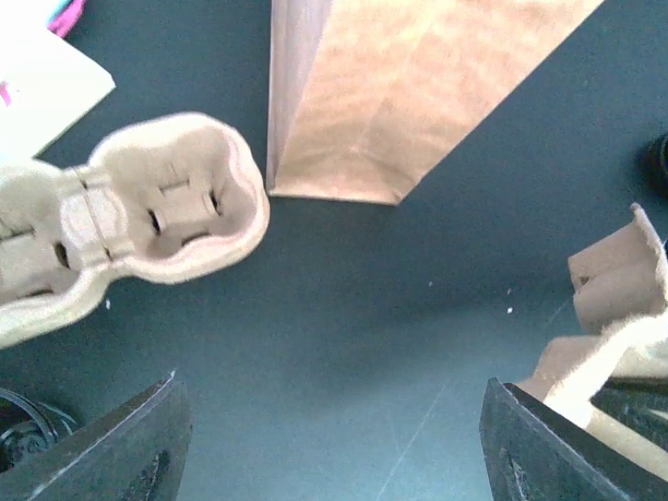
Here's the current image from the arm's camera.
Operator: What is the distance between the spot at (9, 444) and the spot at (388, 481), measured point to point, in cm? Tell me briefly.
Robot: About 24.6 cm, straight-line.
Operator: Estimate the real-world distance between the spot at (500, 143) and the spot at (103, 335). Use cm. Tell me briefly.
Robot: My estimate is 40.2 cm.
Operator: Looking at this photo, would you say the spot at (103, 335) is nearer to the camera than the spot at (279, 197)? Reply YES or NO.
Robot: YES
